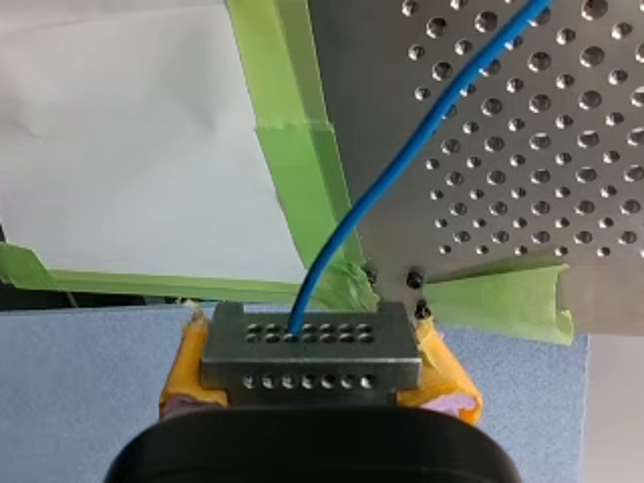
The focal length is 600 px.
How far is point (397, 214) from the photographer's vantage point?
0.34 meters

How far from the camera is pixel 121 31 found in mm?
315

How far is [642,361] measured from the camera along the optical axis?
499 mm

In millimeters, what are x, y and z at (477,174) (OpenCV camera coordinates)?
(79, -34, 311)

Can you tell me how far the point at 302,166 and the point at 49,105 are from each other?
0.17 m

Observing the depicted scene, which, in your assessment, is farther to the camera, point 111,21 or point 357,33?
point 111,21

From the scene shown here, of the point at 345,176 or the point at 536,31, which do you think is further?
the point at 345,176

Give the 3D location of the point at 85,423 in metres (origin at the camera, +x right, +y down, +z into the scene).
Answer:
(-0.219, 0.169, 0.550)

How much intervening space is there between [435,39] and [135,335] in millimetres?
341

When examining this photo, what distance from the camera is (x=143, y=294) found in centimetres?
48.8

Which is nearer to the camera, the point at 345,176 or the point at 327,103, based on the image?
the point at 327,103

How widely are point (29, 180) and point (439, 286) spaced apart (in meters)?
0.30

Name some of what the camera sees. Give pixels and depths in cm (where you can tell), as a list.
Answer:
- thin blue cable (413, 151)
- perforated table (574, 121): 27.8 cm

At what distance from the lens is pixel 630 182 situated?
0.29m

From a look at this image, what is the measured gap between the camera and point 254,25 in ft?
0.94

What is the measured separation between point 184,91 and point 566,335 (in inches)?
10.32

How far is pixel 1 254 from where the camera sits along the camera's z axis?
504 millimetres

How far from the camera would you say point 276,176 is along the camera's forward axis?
35.0cm
